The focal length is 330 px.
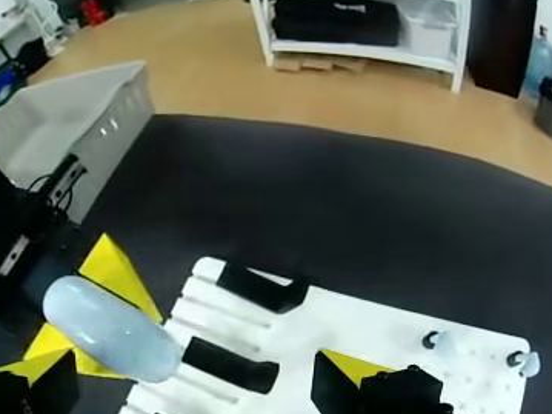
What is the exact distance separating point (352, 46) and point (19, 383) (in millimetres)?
1952

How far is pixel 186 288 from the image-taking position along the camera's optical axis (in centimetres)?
25.2

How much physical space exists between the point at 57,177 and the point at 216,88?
5.947 ft

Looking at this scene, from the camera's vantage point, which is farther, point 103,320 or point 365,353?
point 365,353

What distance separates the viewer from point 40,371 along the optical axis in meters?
0.063

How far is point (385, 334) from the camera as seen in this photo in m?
0.214

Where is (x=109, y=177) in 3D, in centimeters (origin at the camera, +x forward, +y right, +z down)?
(36.0, -19.9, -3.9)

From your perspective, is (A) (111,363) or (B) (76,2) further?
(B) (76,2)

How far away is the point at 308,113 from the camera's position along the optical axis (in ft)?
5.115

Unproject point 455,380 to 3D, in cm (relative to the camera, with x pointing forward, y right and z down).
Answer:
(18.4, 13.7, 11.6)

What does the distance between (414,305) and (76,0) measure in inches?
200.52

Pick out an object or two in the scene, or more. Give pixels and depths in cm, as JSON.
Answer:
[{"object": "box", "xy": [69, 113], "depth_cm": 46.5}, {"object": "case", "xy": [111, 330], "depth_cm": 9.1}]

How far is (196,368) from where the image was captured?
0.626 ft

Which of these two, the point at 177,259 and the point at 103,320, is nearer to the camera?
the point at 103,320

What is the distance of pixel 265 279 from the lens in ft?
0.755

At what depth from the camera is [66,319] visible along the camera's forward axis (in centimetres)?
8.8

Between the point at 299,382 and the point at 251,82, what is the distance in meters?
1.815

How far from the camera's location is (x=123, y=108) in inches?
14.19
